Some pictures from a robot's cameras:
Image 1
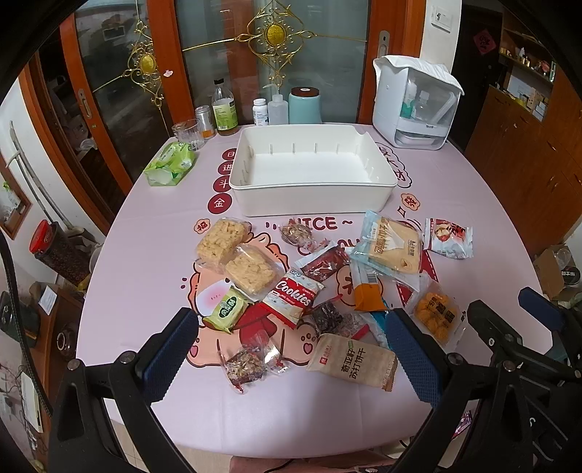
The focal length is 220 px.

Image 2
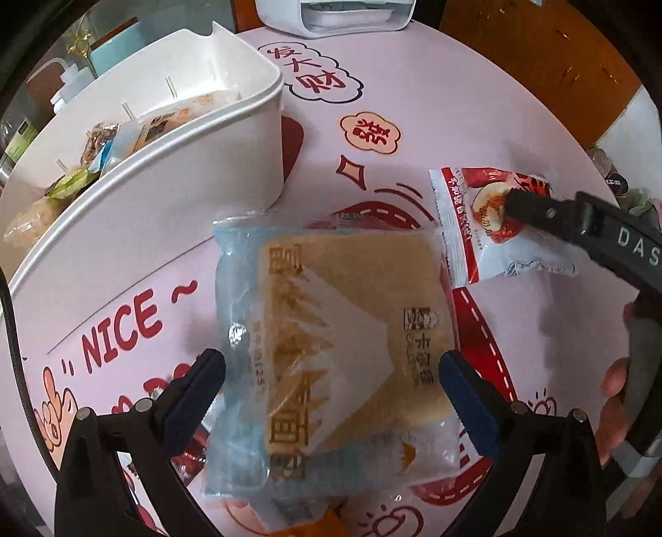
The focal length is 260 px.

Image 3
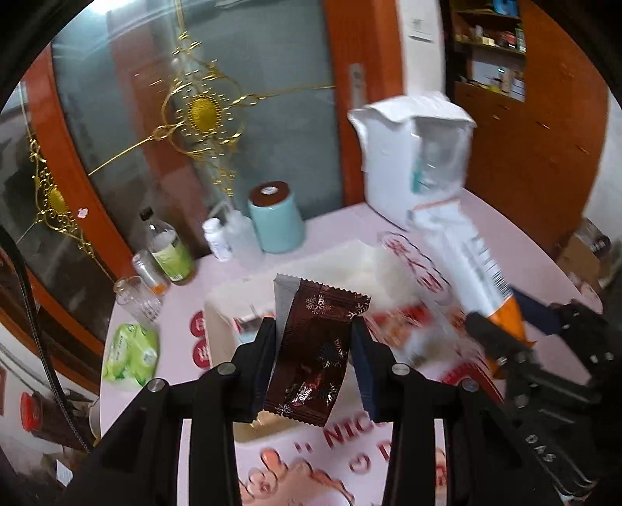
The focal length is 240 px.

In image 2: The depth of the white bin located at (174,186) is 9.0cm.
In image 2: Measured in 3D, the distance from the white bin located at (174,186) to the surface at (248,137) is 3.8cm.
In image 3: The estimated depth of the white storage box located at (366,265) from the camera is 45.2cm.
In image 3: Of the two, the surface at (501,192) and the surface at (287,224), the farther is the surface at (501,192).
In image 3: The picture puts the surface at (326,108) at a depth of 47.2cm.
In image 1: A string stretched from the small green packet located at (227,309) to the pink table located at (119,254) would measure 30.4cm.
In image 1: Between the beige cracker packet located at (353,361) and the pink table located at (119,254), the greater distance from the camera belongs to the pink table.
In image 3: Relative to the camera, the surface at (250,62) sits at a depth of 34.5cm.
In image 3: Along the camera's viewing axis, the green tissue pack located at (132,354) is 34.5cm out.
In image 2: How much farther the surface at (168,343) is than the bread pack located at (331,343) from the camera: 2.7cm.
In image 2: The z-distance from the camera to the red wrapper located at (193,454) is 10.7cm.
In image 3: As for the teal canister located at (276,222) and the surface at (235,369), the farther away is the teal canister located at (276,222).
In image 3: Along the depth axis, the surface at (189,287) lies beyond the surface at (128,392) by 17.9cm.
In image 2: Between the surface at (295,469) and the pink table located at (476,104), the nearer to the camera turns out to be the surface at (295,469).
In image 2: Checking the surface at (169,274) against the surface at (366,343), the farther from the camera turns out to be the surface at (169,274).
